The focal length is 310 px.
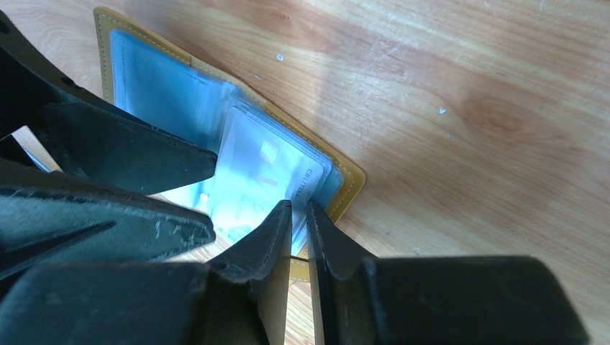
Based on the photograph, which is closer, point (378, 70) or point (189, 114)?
point (378, 70)

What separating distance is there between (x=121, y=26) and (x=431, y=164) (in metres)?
0.167

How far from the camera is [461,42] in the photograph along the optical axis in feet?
0.307

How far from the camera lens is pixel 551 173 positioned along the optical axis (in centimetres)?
9.4

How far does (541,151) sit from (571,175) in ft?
0.035

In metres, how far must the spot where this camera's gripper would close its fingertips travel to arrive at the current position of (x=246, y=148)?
0.036

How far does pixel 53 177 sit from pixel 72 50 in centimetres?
18.2

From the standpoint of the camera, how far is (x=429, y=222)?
4.89 inches

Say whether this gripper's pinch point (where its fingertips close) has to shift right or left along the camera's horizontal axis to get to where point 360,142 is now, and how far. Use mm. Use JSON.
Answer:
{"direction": "right", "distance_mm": 30}

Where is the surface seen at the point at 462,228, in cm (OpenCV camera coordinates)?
(6.2, 2.2, 11.7)

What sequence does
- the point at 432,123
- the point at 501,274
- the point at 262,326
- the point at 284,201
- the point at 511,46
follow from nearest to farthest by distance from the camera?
the point at 501,274 → the point at 262,326 → the point at 511,46 → the point at 432,123 → the point at 284,201

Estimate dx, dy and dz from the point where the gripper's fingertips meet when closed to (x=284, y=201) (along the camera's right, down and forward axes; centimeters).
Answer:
(-0.2, -0.4, -0.9)

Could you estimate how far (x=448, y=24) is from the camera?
0.094m

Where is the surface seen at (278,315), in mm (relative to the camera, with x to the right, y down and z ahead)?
(-6, 40, 85)

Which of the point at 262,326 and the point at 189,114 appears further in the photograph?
the point at 189,114

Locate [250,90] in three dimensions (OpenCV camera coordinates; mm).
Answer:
(-24, -38, 147)

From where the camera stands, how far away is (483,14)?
0.289ft

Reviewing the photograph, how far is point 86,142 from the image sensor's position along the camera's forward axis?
0.147m

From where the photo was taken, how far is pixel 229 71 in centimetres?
15.1

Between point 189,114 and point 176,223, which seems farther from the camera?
point 189,114

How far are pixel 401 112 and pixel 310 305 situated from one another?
137 mm

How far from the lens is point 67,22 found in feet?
0.707

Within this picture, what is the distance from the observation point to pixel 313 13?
11.6 cm

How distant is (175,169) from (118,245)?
0.059m

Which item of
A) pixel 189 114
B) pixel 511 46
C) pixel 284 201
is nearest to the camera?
pixel 511 46

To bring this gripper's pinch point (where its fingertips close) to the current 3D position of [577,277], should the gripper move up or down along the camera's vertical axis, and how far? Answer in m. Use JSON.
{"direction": "down", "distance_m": 0.018}
